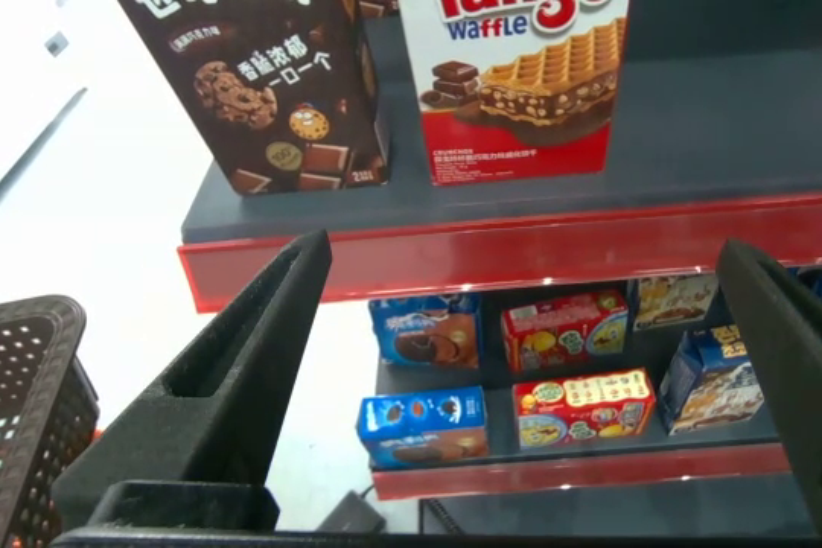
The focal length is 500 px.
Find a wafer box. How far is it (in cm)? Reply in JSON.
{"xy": [516, 60], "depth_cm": 22.2}
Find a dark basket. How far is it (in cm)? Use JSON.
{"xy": [46, 395], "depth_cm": 28.5}
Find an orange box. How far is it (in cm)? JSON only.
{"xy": [594, 405], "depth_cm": 51.8}
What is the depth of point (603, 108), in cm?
24.1
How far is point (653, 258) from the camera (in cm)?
26.8
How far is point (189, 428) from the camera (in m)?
0.075
